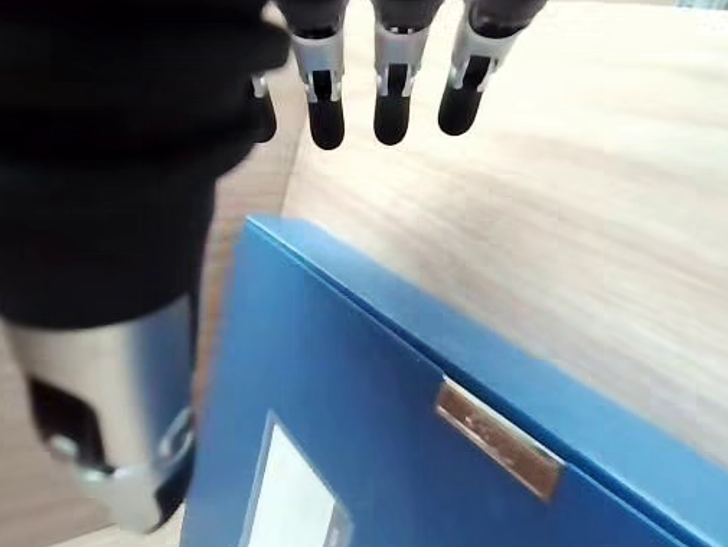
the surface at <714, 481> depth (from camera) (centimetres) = 13.7
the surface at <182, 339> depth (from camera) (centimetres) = 7.4
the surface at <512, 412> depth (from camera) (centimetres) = 13.9
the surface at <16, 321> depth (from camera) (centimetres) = 5.9
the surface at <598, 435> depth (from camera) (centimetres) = 14.1
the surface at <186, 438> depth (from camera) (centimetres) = 8.4
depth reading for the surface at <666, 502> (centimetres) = 11.7
